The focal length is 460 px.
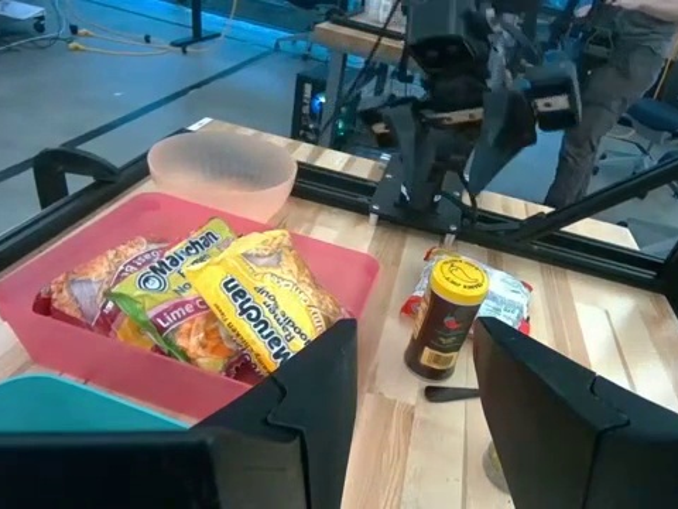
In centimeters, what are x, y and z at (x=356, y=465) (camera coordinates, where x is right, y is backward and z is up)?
(1.4, -33.8, -15.7)

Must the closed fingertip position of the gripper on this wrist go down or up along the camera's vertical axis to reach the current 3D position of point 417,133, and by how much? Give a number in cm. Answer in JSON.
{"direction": "up", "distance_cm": 12.1}

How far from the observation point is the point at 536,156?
3107mm

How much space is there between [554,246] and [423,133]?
0.326 meters

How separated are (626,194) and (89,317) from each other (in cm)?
58.3

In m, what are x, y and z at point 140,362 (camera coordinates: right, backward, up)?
(-0.137, -0.330, -0.075)

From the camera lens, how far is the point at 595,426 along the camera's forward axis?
56 mm

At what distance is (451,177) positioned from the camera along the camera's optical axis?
65.8 cm

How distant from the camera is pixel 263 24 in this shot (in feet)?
14.706

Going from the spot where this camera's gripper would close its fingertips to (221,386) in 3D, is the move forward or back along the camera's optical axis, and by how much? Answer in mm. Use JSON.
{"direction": "forward", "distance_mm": 206}

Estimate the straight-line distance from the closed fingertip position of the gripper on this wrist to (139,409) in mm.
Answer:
241

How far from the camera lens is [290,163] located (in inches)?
23.03

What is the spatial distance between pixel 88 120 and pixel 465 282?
9.464ft

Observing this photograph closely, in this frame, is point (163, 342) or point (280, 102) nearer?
point (163, 342)

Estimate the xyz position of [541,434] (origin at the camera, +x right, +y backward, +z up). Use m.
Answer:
(0.033, -0.071, -0.029)

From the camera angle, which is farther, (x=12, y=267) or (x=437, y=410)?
(x=12, y=267)

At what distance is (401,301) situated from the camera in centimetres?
50.0

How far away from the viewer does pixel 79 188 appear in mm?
582

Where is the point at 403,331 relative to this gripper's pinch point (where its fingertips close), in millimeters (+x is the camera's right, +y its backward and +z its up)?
(46, -355, -58)

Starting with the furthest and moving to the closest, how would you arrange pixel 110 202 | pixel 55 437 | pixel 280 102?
pixel 280 102, pixel 110 202, pixel 55 437

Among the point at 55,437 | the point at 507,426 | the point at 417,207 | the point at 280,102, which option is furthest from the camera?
the point at 280,102

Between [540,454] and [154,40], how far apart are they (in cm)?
477.0

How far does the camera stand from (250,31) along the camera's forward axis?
4.520 meters

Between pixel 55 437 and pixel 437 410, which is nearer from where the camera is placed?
pixel 55 437

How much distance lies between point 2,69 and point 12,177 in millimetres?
1478

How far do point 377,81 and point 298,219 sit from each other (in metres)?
2.392

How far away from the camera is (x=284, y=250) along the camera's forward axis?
16.36 inches
